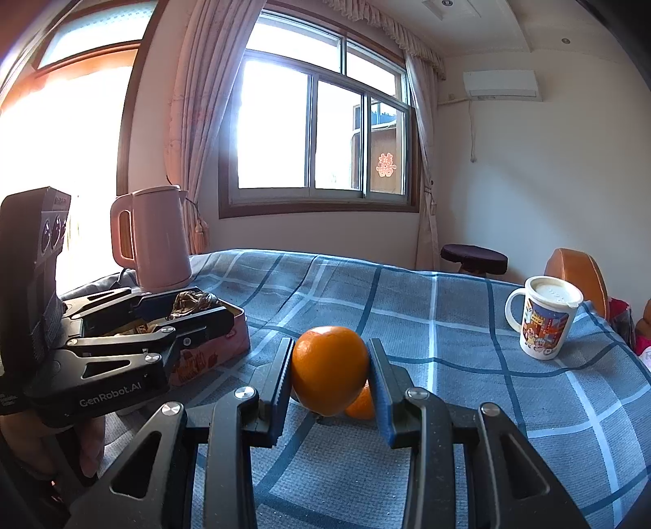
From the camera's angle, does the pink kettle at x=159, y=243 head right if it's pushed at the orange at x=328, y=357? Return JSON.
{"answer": "yes"}
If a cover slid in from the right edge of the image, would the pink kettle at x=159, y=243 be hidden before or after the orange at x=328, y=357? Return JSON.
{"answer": "after"}
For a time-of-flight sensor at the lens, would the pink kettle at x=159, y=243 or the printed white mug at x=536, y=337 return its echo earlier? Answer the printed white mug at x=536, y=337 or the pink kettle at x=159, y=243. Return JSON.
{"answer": "the printed white mug"}
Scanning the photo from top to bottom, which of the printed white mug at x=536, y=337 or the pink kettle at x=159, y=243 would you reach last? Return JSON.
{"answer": "the printed white mug"}
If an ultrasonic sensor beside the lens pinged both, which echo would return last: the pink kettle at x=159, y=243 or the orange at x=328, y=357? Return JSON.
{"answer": "the pink kettle"}
